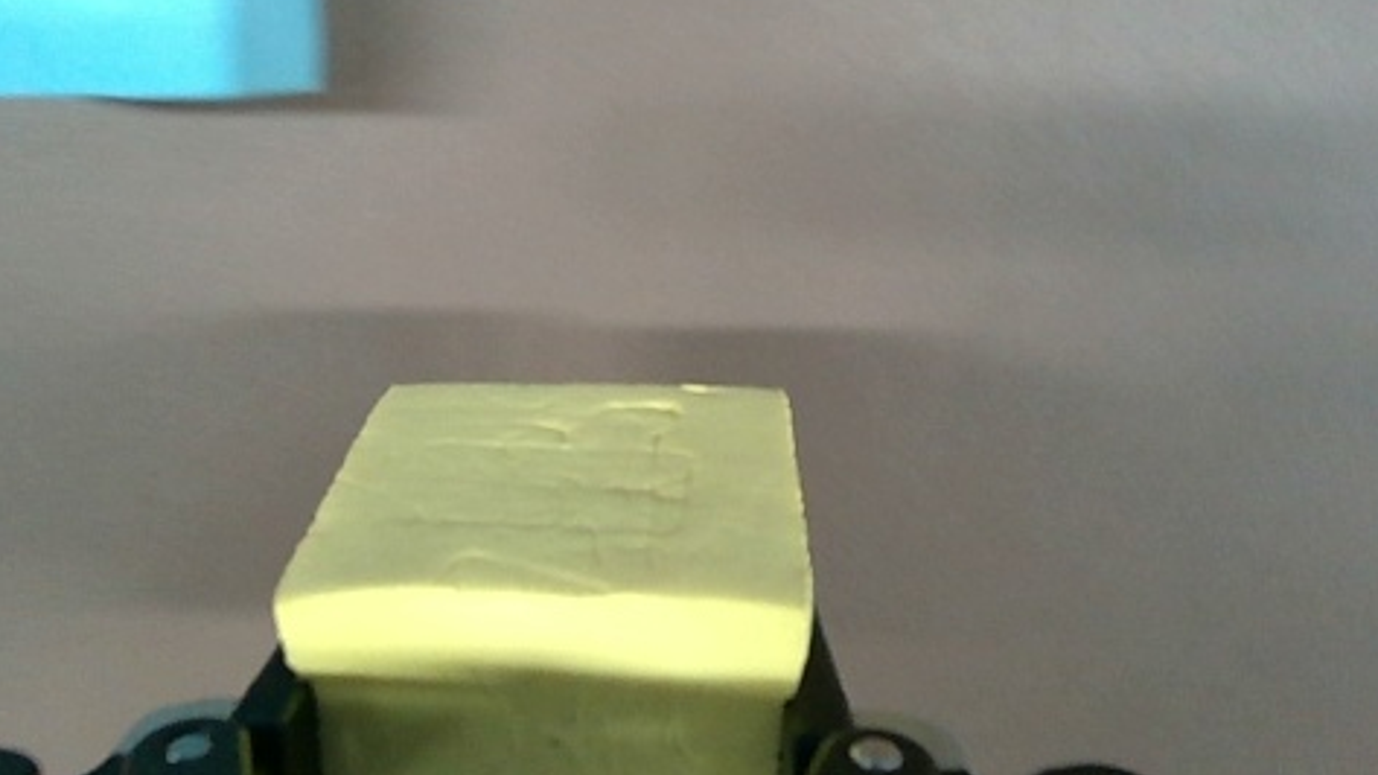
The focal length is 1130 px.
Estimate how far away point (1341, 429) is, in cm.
26.5
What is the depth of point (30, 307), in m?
0.249
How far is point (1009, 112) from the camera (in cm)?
24.9
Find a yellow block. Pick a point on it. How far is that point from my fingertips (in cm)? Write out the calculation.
Where the fingertips would meet: at (561, 684), depth ≈ 16.4 cm
Yellow block: at (543, 607), depth ≈ 12.5 cm
Ahead = object depth - fingertip depth = 12.5 - 16.4 = -3.9 cm
Right of the fingertips ≈ 0.0 cm
Down from the fingertips ≈ -2.3 cm
Straight-line distance = √(ahead² + right² + down²) = √((-3.9)² + 0.0² + (-2.3)²) = 4.5 cm
